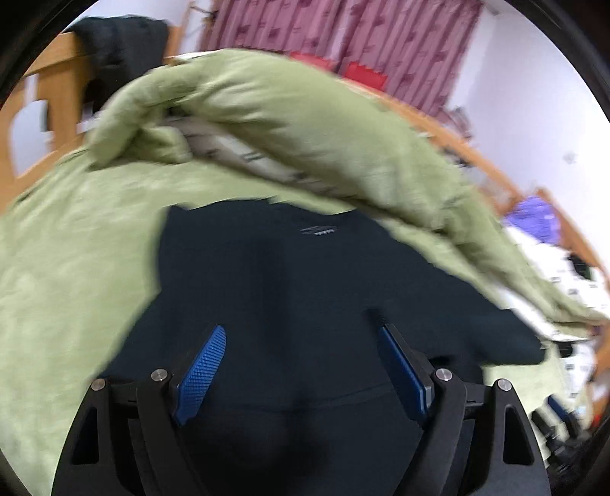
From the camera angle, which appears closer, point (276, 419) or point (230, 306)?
point (276, 419)

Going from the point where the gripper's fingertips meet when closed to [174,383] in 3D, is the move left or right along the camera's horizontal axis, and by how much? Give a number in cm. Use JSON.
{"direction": "left", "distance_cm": 4.5}

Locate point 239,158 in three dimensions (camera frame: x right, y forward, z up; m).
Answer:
(-0.132, 0.449, 0.227)

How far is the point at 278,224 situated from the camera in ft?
1.219

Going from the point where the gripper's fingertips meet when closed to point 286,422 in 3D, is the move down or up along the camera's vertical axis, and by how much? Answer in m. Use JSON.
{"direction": "down", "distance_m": 0.118}

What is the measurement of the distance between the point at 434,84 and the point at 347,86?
2.034 metres

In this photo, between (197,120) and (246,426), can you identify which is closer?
(246,426)

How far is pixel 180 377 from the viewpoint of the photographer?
7.0 centimetres

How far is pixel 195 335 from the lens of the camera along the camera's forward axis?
223 millimetres

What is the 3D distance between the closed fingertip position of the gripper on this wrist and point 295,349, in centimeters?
13.3

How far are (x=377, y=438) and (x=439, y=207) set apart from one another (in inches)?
21.04

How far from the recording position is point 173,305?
0.781 feet

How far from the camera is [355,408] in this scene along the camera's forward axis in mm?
216

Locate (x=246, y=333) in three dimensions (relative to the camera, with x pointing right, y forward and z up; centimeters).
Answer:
(-6.1, 24.6, -7.5)

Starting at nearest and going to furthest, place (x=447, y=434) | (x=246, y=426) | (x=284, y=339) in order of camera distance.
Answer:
(x=447, y=434)
(x=246, y=426)
(x=284, y=339)

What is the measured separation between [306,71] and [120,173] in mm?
469

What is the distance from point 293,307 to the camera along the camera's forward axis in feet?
0.938

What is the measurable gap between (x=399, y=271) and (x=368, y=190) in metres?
0.186

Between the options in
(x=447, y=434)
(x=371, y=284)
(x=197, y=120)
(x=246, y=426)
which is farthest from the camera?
(x=197, y=120)

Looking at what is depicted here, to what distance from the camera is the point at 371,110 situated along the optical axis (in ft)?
1.414

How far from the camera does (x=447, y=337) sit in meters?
0.315

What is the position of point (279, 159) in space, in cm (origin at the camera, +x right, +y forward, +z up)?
(-4.5, 44.3, 21.5)

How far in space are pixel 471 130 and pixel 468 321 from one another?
6.706 ft

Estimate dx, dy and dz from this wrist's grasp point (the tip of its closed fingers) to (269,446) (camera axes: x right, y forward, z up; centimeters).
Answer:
(-2.9, 3.7, -13.2)

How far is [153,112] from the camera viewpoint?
0.350 m

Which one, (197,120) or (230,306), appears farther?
(197,120)

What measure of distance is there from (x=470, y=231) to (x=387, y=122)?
34.3 centimetres
